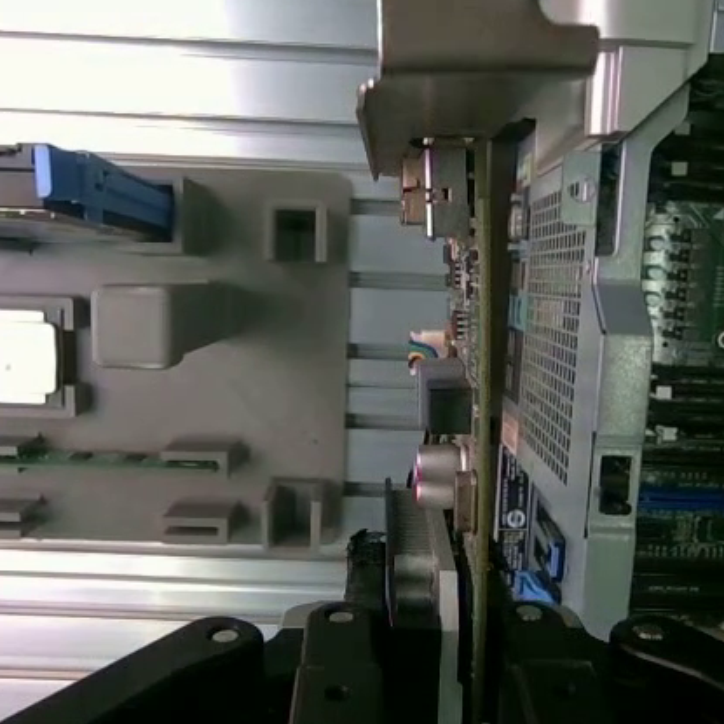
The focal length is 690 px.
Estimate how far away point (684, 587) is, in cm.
38.3
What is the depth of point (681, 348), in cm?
36.8
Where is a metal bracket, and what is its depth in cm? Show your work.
Pixel: (470, 46)
Endpoints: (381, 52), (597, 52)
Size in pixels = 597 − 381 = 216 px
Physical size ≈ 2.7 cm
Distance = focal length × physical size ÷ size in pixels = 690 × 2.7 ÷ 216 = 8.6 cm
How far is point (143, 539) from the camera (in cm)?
38.6
